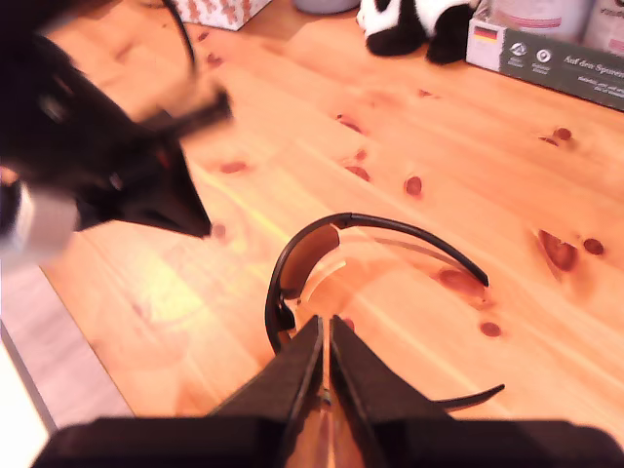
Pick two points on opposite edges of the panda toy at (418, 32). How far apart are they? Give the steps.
Physical size ≈ 12.9 cm
Edges: (365, 32), (468, 32)
Size in the image = 468 − 365 = 103 px
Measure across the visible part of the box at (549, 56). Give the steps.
Physical size ≈ 4.8 cm
Edges: (540, 85), (556, 39)
Size in the image = √((556 − 540)² + (85 − 39)²) = 49 px
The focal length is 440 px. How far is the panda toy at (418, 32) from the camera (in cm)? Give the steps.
Distance from the camera = focal length × physical size / size in the image = 440 × 12.9 / 103 = 55.1 cm
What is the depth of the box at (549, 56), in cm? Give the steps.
Distance from the camera = focal length × physical size / size in the image = 440 × 4.8 / 49 = 43.1 cm
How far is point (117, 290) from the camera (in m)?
0.39
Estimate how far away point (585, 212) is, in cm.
36.5
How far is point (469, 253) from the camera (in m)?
0.36
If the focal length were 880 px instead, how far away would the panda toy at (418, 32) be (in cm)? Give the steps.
Distance from the camera = focal length × physical size / size in the image = 880 × 12.9 / 103 = 110.2 cm
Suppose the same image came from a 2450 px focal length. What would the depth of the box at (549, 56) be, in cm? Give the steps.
Distance from the camera = focal length × physical size / size in the image = 2450 × 4.8 / 49 = 240.0 cm
